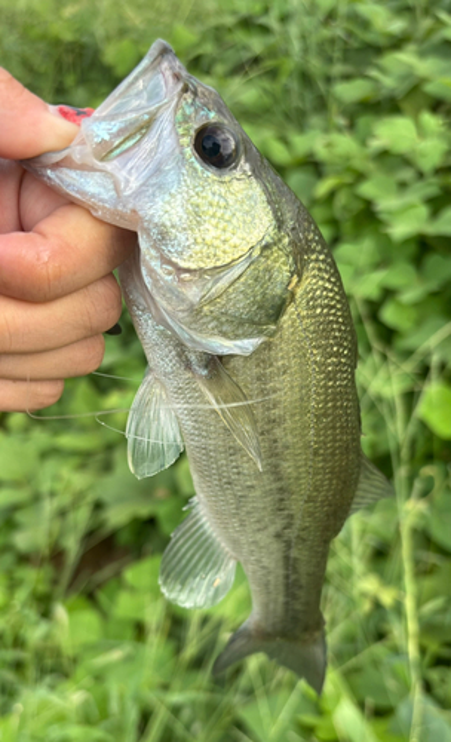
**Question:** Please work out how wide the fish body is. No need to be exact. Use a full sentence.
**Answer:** A grasp on the fish body requires a jaw opening of about 2 in.

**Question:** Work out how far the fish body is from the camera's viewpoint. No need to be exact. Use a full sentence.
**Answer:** In camera coordinates, the fish body has a depth of 8 in.

